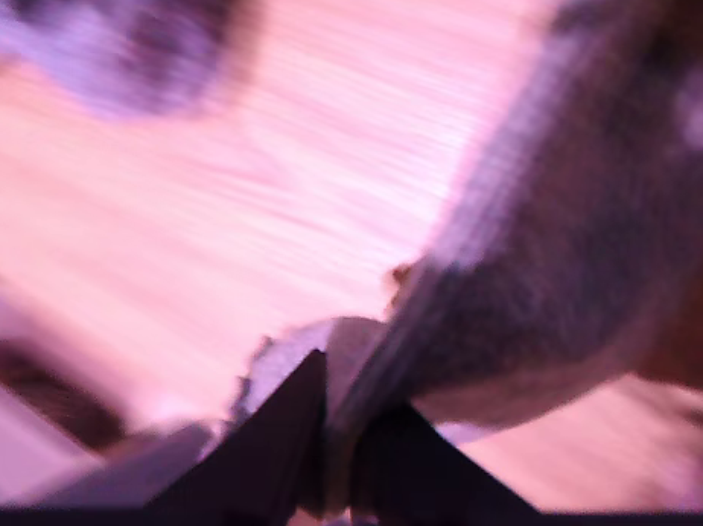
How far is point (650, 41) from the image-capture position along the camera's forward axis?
159 mm

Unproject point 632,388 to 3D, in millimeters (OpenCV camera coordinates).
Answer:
(71, 32, 181)

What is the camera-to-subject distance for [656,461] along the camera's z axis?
18.3 cm

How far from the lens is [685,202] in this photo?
160mm

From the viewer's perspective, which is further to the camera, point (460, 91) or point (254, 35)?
point (254, 35)

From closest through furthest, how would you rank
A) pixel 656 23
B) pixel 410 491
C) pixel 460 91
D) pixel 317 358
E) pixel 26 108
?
pixel 410 491, pixel 317 358, pixel 656 23, pixel 460 91, pixel 26 108

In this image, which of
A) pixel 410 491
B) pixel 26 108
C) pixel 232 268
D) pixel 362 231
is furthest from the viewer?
pixel 26 108

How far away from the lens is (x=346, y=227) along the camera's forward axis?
210 millimetres

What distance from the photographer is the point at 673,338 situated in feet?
0.570

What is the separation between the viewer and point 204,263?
0.240m

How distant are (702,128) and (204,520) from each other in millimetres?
144

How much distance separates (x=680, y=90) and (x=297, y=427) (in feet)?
0.386

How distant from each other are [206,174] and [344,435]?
14.8 centimetres

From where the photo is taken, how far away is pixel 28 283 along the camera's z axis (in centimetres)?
28.8

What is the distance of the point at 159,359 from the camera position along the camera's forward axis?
26.1cm

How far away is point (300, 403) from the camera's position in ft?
0.354

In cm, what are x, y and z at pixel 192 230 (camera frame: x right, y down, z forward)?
(-5.6, -1.1, 23.9)

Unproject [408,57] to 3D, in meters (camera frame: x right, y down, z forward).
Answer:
(0.016, -0.057, 0.188)

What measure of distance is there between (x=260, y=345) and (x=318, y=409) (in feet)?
0.429

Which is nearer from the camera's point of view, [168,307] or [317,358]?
[317,358]

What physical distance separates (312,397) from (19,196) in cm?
22.0

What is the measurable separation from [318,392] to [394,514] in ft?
0.106

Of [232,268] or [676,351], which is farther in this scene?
[232,268]
